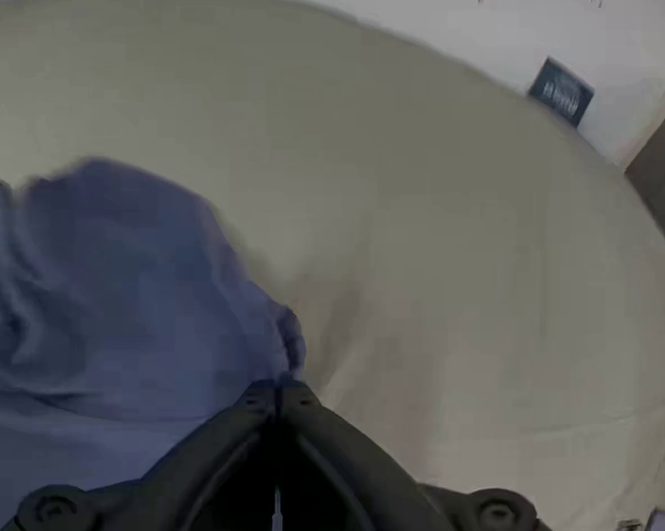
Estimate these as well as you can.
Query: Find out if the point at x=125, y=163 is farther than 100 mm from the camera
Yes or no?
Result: Yes
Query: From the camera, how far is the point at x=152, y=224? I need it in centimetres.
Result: I'd say 20.1 cm.
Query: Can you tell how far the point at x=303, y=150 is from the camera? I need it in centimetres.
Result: I'd estimate 31.6 cm.
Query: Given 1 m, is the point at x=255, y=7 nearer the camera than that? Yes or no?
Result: Yes
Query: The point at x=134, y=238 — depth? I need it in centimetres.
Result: Maybe 19.5 cm.
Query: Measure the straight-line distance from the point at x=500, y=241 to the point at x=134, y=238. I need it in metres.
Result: Straight line: 0.363 m.
